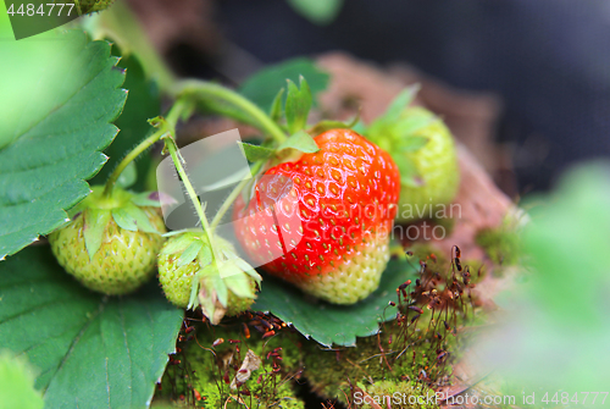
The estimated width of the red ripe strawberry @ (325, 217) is 2.8 centimetres.
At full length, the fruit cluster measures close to 7.1 centimetres.
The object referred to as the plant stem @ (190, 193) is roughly 2.3 centimetres long.
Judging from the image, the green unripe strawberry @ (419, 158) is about 2.8 centimetres long.
